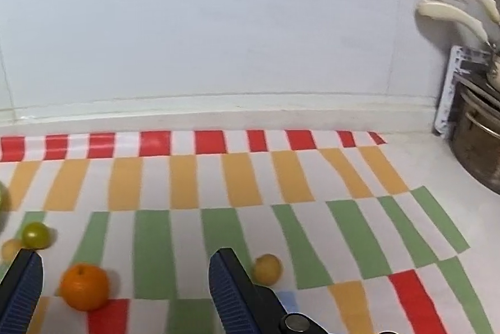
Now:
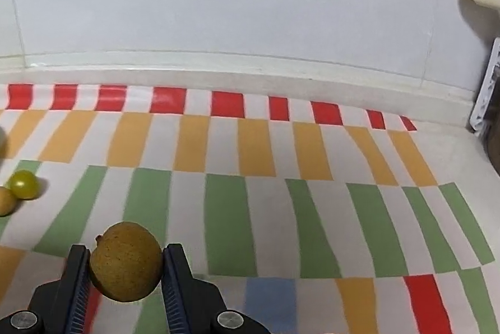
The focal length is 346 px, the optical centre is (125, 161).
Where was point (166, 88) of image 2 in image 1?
[151, 132]
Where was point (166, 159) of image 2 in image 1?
[163, 199]
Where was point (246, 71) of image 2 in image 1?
[224, 109]
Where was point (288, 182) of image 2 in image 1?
[274, 208]
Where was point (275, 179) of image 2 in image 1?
[262, 206]
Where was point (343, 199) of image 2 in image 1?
[324, 216]
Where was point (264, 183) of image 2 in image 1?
[253, 211]
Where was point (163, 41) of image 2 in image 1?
[146, 88]
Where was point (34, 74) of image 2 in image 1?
[25, 127]
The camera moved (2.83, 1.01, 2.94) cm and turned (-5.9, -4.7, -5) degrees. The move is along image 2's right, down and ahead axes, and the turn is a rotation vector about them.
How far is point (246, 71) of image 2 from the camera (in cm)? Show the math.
Same point in image 1: (224, 109)
Lens distortion: too large to triangulate
Estimated depth ≈ 40.6 cm
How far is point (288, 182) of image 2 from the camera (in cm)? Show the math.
Same point in image 1: (274, 208)
Lens distortion: too large to triangulate
Estimated depth ≈ 30.4 cm
